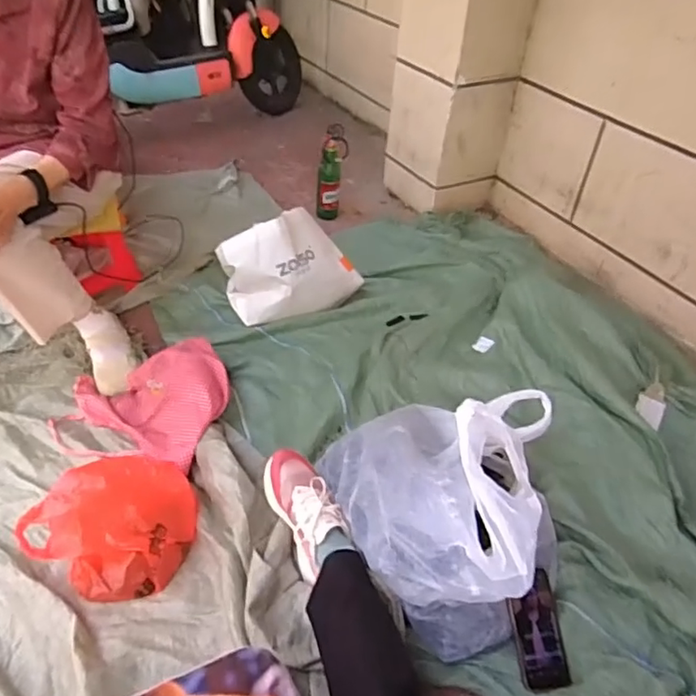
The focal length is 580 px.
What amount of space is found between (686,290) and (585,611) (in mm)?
908

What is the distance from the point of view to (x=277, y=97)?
2669mm

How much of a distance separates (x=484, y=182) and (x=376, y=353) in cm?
88.9

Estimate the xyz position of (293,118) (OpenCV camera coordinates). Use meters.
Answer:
(-0.258, -1.078, 2.711)

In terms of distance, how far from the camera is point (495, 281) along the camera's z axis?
1672 millimetres

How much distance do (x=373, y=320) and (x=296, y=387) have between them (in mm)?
303

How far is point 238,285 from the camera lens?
4.507ft

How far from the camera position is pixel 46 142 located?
116.5cm

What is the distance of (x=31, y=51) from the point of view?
1083 mm

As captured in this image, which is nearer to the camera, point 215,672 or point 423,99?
point 215,672

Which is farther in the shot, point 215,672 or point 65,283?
point 65,283

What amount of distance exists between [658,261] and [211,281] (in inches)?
46.30

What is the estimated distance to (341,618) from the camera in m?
0.768

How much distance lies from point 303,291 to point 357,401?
322 mm

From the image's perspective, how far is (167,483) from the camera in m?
0.975

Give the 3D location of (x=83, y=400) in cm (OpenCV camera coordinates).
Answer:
(-55.3, 10.9, 120.4)

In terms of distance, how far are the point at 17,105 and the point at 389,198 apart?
1.245m

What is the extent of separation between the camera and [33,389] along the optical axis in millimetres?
1257

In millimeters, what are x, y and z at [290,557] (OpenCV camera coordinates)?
(-97, 349, 960)

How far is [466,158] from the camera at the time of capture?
1.816m

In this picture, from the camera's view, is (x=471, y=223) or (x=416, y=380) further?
(x=471, y=223)

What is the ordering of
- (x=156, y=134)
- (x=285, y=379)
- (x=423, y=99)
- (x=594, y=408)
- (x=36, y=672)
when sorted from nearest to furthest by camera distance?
(x=36, y=672)
(x=594, y=408)
(x=285, y=379)
(x=423, y=99)
(x=156, y=134)

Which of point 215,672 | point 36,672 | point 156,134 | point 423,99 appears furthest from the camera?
point 156,134
